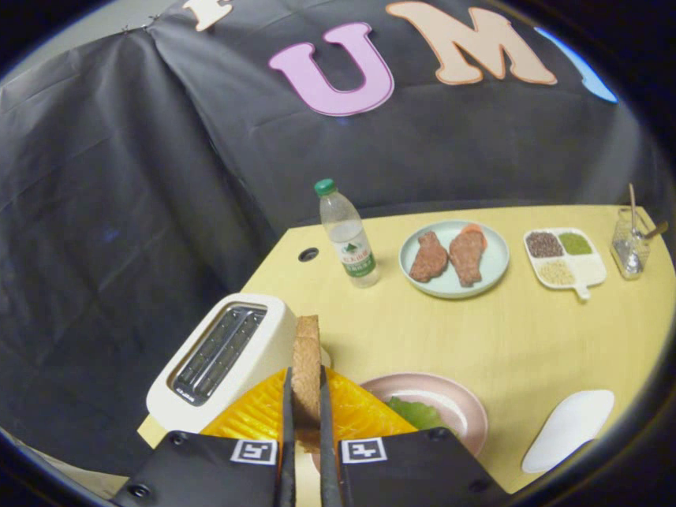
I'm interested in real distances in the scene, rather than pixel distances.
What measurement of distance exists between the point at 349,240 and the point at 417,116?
0.413 meters

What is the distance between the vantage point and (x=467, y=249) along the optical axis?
43.6 centimetres

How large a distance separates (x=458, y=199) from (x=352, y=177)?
0.307m

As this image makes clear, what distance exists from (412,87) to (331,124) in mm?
251

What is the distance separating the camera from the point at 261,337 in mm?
231

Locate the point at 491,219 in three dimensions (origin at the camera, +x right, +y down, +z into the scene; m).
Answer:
(0.358, -0.095, 0.523)

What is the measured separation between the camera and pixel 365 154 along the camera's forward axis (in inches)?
25.74

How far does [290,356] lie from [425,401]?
17.8cm

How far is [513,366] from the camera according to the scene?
25.4 cm

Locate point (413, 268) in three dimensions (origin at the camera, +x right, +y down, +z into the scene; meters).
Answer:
(0.138, 0.030, 0.454)

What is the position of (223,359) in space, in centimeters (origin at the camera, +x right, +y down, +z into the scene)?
(-11.6, 12.6, 22.7)

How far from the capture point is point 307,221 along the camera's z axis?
86.4 cm

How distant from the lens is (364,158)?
66.0 centimetres

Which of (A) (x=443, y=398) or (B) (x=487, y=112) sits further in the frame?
(B) (x=487, y=112)

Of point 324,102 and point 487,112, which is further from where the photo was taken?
point 324,102

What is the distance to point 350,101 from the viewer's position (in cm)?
54.8

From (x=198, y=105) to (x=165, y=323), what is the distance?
0.815 metres

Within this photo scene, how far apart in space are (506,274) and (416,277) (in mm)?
169

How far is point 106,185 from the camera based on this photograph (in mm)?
465

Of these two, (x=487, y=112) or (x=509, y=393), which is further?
(x=487, y=112)

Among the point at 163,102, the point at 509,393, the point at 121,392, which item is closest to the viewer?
the point at 509,393

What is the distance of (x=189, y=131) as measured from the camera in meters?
0.662

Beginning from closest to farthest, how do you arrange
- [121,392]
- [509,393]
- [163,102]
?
1. [509,393]
2. [121,392]
3. [163,102]
